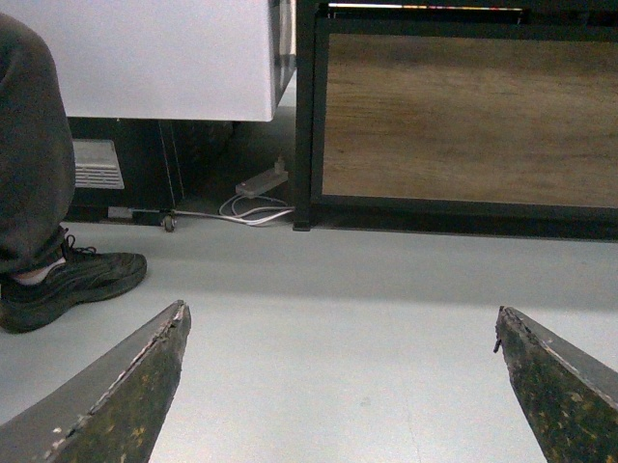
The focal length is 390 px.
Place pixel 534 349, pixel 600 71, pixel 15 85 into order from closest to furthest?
pixel 534 349, pixel 15 85, pixel 600 71

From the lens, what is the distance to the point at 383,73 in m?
0.852

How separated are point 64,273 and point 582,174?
1236 millimetres

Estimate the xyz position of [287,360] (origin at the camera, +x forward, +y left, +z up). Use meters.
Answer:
(0.712, 0.039, -0.231)

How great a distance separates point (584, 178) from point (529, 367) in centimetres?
110.3

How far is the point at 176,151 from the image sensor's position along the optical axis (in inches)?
42.15

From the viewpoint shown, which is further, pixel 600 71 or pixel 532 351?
pixel 600 71

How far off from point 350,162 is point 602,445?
922 mm

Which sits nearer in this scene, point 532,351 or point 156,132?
point 532,351

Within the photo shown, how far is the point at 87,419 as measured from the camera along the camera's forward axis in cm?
6.1

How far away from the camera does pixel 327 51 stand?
83.2cm

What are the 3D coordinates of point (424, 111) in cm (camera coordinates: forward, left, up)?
(89.0, -26.9, 28.8)

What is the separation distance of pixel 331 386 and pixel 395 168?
554 mm

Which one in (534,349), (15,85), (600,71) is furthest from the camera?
(600,71)

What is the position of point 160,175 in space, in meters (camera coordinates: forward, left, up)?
(1.036, 0.399, 0.164)

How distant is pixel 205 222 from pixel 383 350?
62.9cm

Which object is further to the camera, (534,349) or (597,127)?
(597,127)

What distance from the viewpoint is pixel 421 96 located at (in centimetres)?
87.4

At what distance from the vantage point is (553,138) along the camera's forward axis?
910 mm

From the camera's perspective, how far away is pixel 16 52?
58.3 cm

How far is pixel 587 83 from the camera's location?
0.842 meters

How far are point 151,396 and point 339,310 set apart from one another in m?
0.766

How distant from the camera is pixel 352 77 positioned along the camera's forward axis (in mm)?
860
